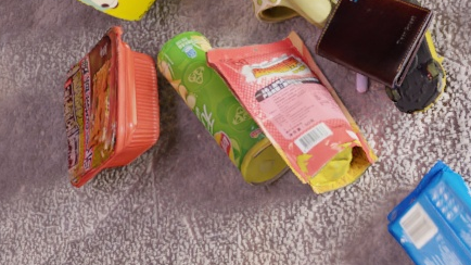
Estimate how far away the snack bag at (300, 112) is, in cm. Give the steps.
Edges: (248, 45), (353, 181)
Physical size parallel to the image plane: about 19.4 cm
Apparent size = sqrt((353 - 248)^2 + (181 - 45)^2) = 172 px
Focal length: about 1000 px
Distance from the camera = focal length * physical size / apparent size = 1000 * 19.4 / 172 = 112.8 cm
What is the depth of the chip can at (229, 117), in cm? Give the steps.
Edges: (172, 38), (263, 183)
Physical size parallel to the image plane: about 20.6 cm
Apparent size = sqrt((263 - 172)^2 + (183 - 38)^2) = 171 px
Distance from the camera = focal length * physical size / apparent size = 1000 * 20.6 / 171 = 120.5 cm
